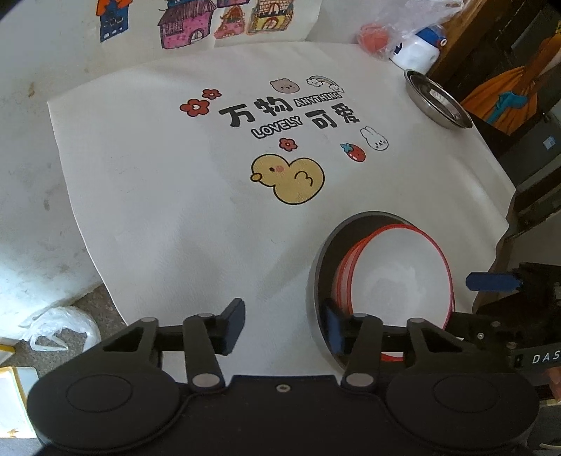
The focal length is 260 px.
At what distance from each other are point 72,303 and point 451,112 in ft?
3.774

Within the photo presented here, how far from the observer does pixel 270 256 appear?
0.663 ft

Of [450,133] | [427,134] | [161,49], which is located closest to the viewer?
[161,49]

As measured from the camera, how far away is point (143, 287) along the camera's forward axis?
163 millimetres

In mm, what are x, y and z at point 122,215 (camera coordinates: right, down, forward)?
(-125, -20, 177)

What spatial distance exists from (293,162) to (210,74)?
16.9 centimetres

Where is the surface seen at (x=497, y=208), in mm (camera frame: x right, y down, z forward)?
(372, -57, 340)

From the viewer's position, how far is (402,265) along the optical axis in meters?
0.168

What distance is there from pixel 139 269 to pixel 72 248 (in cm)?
48.0

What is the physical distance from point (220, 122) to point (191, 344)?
22.7 cm

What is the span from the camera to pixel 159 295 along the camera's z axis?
164 mm

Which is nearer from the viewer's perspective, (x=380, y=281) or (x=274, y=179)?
(x=380, y=281)

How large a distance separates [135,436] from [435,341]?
0.095 metres

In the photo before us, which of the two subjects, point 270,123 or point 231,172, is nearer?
point 231,172

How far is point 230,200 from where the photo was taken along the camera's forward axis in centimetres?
21.1

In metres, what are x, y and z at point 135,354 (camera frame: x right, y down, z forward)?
(-0.044, 0.034, 0.065)

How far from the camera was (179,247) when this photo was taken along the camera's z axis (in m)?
0.183

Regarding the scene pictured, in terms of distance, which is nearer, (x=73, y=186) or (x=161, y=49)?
(x=73, y=186)

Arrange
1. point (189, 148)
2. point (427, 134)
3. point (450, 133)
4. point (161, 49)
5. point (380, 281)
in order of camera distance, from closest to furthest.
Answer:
point (380, 281) < point (189, 148) < point (161, 49) < point (427, 134) < point (450, 133)

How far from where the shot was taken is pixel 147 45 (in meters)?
0.233

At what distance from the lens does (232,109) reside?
0.254 metres

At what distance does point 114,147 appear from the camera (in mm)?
196

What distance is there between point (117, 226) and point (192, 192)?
0.222 feet
